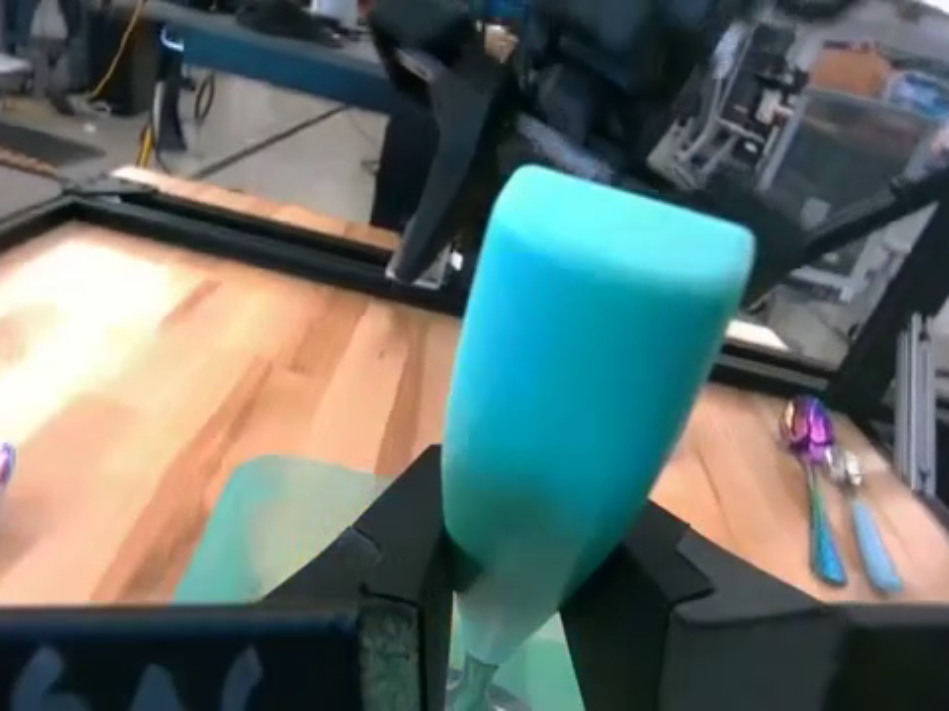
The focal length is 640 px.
**Question:** The distance from the gripper fingertips to the light blue handle seen at column 882, row 573 is what? In centimetres, please.
**Answer:** 39.1 cm

**Question:** left or right for the teal handle seen at column 825, row 559
**Answer:** right

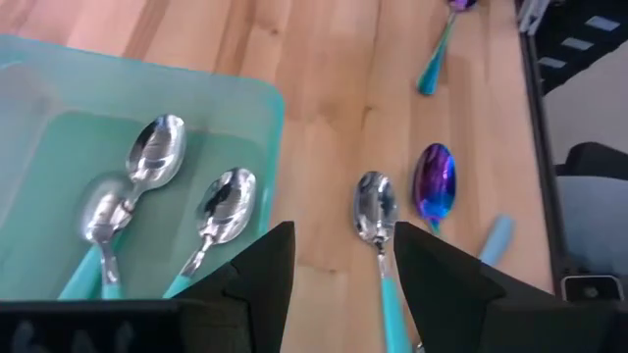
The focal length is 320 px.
**Question:** The distance from the gripper fingertips to the teal handle seen at column 395, row 332 is what? In centimetres, please.
**Answer:** 15.8 cm

**Question:** left or right for the teal-handled utensil seen at column 376, row 212
**Answer:** right

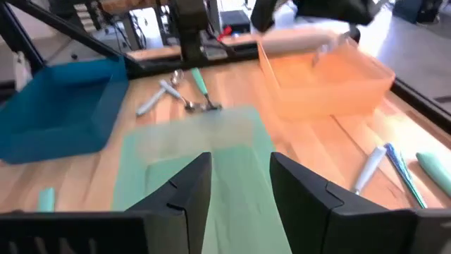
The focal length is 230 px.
**Question:** The distance from the gripper fingertips to the teal-handled utensil seen at column 199, row 83 is what? In centimetres, please.
**Answer:** 41.4 cm

